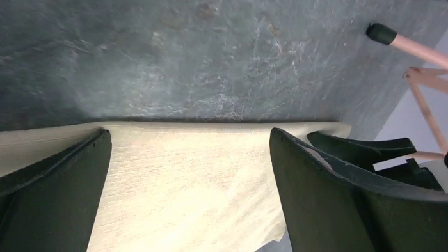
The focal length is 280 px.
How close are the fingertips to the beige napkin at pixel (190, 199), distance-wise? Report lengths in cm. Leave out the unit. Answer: 11.5
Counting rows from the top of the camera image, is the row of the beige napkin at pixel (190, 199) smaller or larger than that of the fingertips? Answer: larger
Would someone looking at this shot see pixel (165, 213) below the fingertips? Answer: yes
